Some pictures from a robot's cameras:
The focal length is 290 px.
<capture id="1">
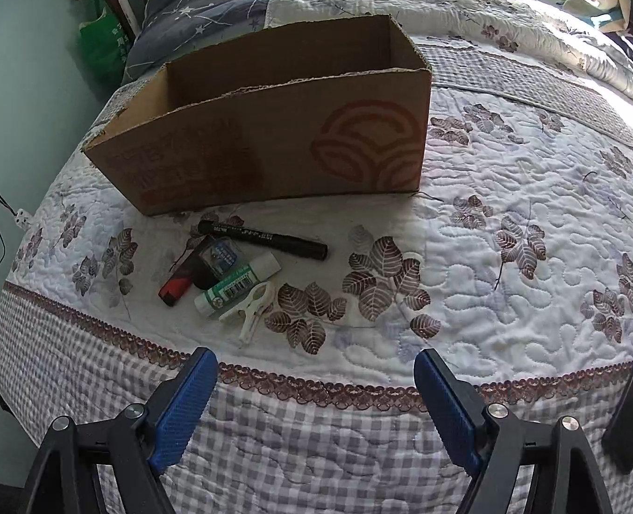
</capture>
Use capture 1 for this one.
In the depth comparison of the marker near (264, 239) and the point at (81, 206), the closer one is the marker near (264, 239).
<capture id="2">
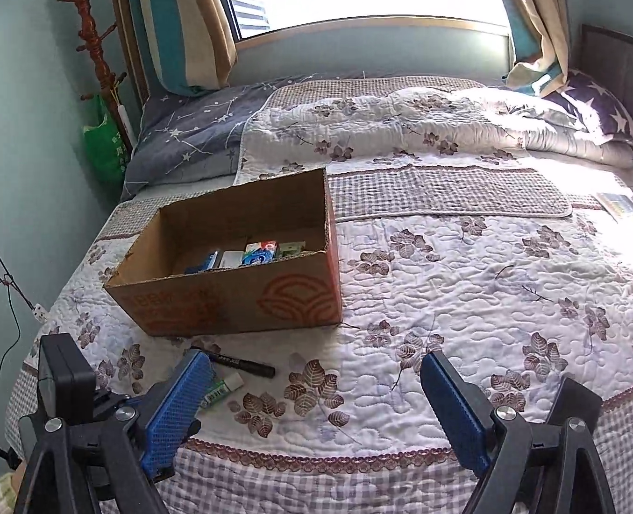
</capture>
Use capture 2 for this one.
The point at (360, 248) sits 18.6 inches from the camera.
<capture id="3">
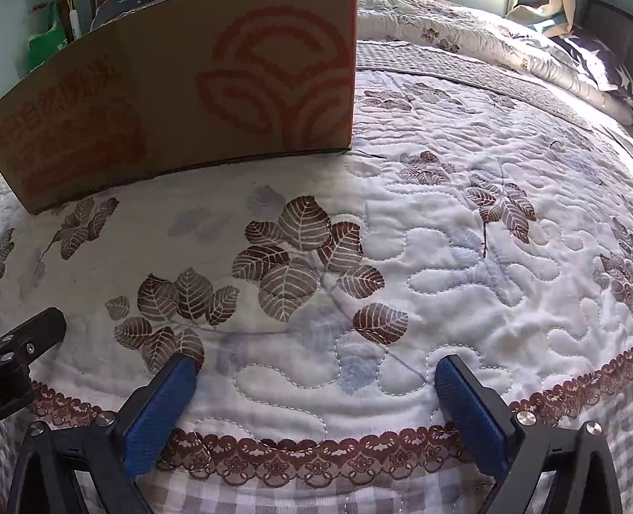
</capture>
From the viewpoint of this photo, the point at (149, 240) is 5.8 inches away.
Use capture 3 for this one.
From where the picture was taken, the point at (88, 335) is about 4.3 inches away.
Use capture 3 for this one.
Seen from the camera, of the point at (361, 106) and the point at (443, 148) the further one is the point at (361, 106).
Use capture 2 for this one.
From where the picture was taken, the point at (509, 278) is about 14.3 inches away.
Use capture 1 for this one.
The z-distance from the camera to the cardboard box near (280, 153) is 8.9 inches.
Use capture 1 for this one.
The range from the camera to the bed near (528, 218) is 8.8 inches.
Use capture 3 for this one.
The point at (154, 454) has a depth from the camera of 2.5 inches.
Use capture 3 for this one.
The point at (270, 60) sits 5.3 inches from the camera.
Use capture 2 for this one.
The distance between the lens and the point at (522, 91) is 29.2 inches.
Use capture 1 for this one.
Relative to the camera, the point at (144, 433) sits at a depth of 2.5 inches.
